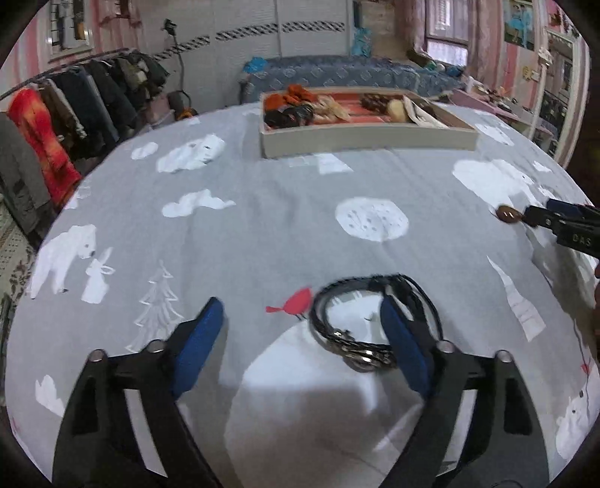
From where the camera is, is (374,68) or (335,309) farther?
(374,68)

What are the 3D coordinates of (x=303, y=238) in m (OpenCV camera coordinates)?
(0.003, -0.001, 0.174)

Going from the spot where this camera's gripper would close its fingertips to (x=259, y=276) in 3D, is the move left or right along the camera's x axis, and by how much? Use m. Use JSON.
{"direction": "left", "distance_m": 0.027}

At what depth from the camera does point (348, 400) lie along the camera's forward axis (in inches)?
3.80

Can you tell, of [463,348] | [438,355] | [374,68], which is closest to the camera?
[438,355]

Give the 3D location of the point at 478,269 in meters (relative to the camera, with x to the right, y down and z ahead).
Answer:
(0.138, 0.024, 0.140)

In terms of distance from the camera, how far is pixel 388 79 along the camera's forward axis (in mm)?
1315

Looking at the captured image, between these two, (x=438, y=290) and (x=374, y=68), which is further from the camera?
(x=374, y=68)

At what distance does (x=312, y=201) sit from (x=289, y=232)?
41 mm

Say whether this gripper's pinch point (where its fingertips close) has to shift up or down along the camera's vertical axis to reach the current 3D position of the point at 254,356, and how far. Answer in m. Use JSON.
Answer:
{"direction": "down", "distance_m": 0.031}

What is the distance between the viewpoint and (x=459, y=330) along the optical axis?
112 millimetres

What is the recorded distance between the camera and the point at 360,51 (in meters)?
2.54

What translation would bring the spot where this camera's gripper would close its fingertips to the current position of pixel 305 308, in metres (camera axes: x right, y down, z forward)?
(0.004, 0.007, 0.005)

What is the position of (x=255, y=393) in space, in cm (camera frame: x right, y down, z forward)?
(-2.4, 8.2, 10.2)

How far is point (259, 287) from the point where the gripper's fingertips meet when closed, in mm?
32

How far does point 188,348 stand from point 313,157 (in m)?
0.24

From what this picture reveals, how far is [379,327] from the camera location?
0.12 m

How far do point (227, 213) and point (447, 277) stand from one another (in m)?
0.19

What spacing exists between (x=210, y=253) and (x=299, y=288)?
0.247 ft

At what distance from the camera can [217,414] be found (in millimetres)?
93

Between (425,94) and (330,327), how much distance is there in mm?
2022

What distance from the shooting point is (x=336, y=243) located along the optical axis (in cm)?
16.9

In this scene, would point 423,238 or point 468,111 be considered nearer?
point 423,238

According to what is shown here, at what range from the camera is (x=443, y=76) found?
4.347ft

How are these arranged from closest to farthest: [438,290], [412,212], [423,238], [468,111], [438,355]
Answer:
[438,355] < [438,290] < [423,238] < [412,212] < [468,111]

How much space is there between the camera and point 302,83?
128.8cm
